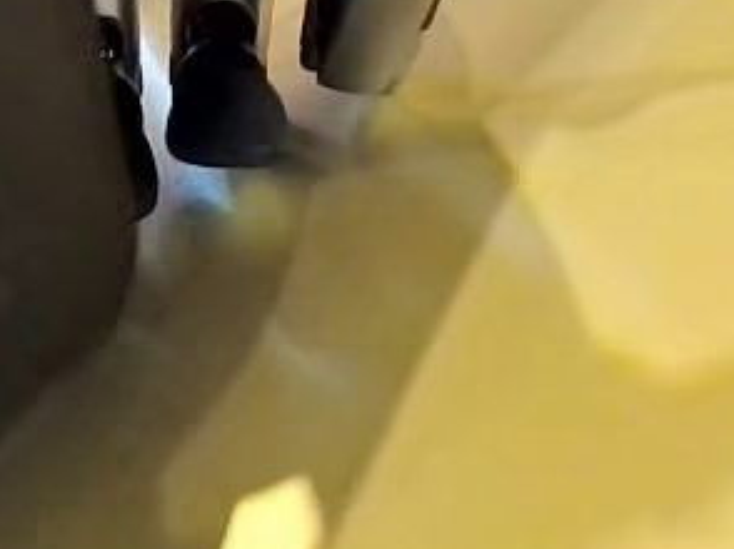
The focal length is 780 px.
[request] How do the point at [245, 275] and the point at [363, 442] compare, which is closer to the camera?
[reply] The point at [363, 442].
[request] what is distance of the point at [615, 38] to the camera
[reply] 127 mm.
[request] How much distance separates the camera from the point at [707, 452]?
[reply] 92 mm.
